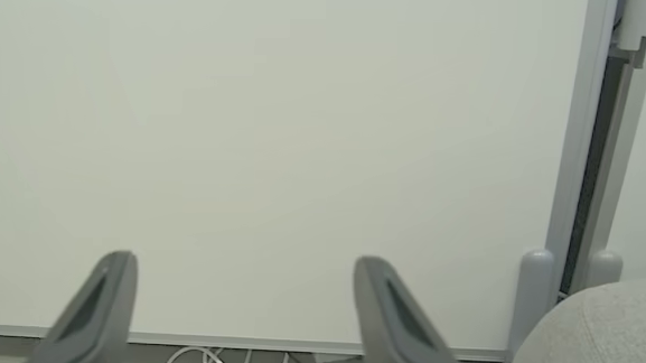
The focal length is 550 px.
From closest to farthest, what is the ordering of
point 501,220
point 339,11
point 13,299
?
point 339,11 → point 501,220 → point 13,299

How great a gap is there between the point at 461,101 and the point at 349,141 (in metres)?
0.137

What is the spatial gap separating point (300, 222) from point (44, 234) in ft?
1.272

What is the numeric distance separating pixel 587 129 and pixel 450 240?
20.3 centimetres

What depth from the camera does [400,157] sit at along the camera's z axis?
70.7 cm

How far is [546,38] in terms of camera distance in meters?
0.654

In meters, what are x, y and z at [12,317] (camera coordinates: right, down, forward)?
(-0.513, 0.223, 0.827)

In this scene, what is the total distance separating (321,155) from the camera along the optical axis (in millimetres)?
711

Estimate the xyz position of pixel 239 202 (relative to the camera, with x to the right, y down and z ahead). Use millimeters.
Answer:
(-116, 29, 738)

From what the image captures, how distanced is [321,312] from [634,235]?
41.3cm

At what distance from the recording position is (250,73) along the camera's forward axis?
67.7 cm

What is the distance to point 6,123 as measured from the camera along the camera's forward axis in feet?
2.340

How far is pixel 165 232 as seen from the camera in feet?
2.492

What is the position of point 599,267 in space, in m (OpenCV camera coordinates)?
(0.352, 0.112, 0.740)

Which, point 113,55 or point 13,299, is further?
point 13,299

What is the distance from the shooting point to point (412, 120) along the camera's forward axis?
690 mm

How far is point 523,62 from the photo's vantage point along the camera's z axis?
0.663m

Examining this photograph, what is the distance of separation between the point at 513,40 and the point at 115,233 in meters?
0.568

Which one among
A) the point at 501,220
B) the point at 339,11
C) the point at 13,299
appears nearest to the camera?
the point at 339,11

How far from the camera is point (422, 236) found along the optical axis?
0.744 meters

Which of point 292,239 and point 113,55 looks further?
point 292,239

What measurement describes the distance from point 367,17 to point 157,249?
420 mm

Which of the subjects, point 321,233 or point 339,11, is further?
point 321,233
